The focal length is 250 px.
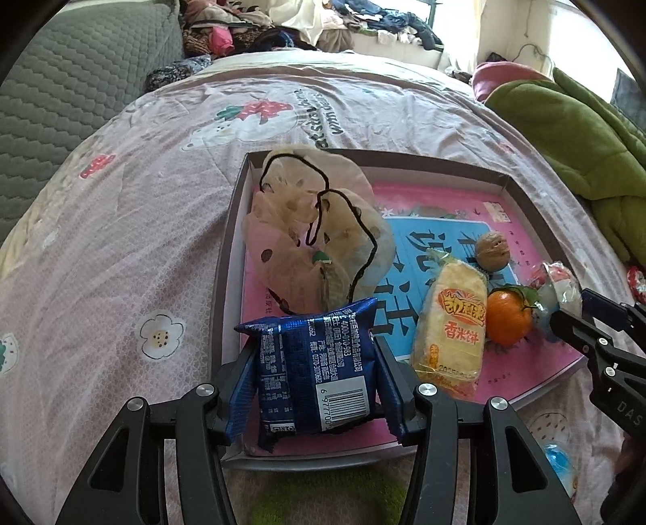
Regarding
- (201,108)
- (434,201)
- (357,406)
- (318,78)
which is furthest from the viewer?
(318,78)

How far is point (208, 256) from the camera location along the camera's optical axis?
0.165m

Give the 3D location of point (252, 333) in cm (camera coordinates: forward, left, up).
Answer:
(10.0, 2.8, -2.4)

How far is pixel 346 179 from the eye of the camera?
0.134 meters

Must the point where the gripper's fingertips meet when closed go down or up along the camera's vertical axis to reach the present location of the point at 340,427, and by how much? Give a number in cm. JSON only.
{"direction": "down", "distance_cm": 2.5}

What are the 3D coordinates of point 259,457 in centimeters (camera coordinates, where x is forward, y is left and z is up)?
(9.6, 2.9, -8.8)

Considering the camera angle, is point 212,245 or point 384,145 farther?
point 384,145

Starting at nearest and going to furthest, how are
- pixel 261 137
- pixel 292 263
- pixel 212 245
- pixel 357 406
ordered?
pixel 357 406 < pixel 292 263 < pixel 212 245 < pixel 261 137

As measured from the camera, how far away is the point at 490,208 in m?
0.218

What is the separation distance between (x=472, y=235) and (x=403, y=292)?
10.3cm

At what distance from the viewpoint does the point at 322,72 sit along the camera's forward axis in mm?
465

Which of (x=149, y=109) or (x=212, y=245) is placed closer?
(x=212, y=245)

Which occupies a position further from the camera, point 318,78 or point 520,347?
point 318,78

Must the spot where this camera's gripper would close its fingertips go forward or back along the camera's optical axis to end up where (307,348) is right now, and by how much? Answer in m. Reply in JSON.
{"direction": "back", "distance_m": 0.036}

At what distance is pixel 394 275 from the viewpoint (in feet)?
0.542

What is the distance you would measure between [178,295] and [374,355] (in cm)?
12.7

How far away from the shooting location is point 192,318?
0.456 feet

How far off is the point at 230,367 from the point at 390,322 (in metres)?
0.098

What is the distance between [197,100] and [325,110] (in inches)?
10.01

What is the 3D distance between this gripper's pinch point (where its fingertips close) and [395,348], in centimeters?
4.6

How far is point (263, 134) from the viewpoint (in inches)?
10.33

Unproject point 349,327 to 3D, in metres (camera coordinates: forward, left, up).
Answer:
(0.099, -0.012, -0.021)

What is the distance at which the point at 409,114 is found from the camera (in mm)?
336

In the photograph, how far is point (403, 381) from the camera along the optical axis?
3.19 inches

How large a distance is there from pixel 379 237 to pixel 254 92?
418mm

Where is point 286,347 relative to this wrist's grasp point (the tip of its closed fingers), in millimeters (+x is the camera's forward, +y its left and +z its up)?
(-37, 13, 7)

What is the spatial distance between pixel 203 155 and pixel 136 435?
0.273 m
